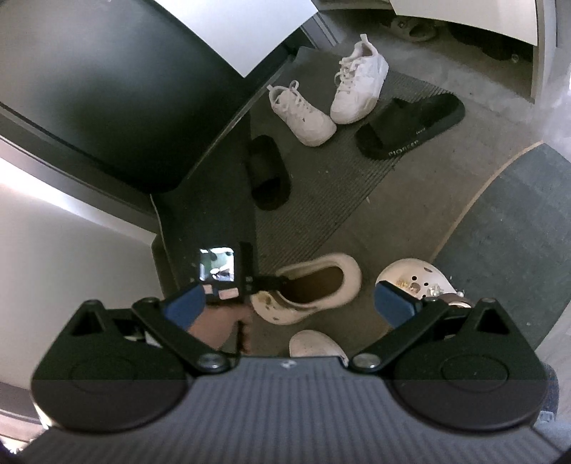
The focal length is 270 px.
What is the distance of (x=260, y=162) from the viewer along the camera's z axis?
0.743 m

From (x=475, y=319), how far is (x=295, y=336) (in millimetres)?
495

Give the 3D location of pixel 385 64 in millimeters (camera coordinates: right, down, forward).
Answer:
(277, -464, 638)

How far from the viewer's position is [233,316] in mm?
335

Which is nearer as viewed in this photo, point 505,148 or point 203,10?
point 505,148

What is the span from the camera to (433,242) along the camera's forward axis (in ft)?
1.502

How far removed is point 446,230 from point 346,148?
0.329 metres

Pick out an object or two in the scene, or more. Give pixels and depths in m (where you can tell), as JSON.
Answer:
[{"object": "white shoe", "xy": [313, 344], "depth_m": 0.470}, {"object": "ribbed mat", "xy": [321, 199], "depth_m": 0.644}, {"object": "cream clog", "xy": [342, 281]}, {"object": "darker rug", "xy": [518, 232], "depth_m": 0.358}]

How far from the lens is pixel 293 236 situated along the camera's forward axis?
0.654 metres

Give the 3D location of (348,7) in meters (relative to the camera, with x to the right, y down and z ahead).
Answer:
(0.184, -0.691, 0.622)

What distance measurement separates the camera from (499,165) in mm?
412

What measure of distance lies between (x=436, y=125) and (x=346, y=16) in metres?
0.641

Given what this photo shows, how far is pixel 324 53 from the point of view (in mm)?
850

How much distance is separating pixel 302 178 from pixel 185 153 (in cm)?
59.9

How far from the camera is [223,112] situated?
3.302 feet

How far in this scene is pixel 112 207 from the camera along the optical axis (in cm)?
77.5

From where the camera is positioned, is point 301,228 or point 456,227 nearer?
point 456,227
